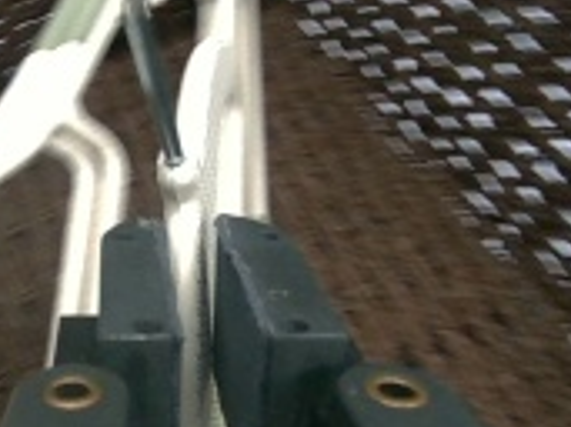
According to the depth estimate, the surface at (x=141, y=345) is 77 mm from the camera.
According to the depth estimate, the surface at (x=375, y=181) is 279 mm from the camera.
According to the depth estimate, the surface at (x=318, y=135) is 287 mm from the camera.
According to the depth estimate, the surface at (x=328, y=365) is 80 mm from the camera.
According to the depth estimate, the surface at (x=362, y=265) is 258 mm from the camera.
